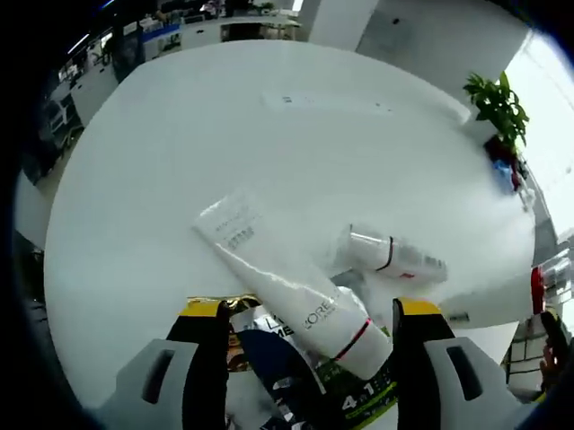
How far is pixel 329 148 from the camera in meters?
0.22

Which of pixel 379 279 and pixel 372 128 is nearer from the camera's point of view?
pixel 379 279

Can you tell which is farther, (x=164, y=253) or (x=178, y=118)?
(x=178, y=118)

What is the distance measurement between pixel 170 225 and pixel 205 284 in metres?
0.07

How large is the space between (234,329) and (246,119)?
240 millimetres

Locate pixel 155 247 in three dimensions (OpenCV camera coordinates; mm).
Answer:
(-121, 28, 143)

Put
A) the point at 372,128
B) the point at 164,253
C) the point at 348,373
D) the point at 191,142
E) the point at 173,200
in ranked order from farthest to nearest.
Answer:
1. the point at 372,128
2. the point at 191,142
3. the point at 173,200
4. the point at 164,253
5. the point at 348,373

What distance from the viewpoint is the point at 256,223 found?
0.17 meters

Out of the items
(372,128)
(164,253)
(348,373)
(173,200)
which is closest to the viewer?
(348,373)

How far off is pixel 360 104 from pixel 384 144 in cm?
11.7

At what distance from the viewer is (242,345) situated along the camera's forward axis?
114 mm

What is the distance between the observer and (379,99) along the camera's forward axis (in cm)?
34.1

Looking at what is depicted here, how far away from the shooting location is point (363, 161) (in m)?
0.22

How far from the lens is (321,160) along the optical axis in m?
0.21

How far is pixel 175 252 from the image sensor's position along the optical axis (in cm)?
14.4

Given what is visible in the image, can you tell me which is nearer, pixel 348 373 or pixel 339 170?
pixel 348 373

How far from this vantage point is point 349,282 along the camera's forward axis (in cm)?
15.2

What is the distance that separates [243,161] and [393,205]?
0.583 ft

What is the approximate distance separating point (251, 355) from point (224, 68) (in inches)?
19.55

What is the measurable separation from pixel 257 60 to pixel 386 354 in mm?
579

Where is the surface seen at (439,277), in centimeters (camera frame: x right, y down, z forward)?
(15.1, 6.3, 13.7)

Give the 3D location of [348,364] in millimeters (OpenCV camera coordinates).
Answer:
(41, 105, 98)

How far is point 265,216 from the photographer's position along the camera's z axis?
6.72 inches
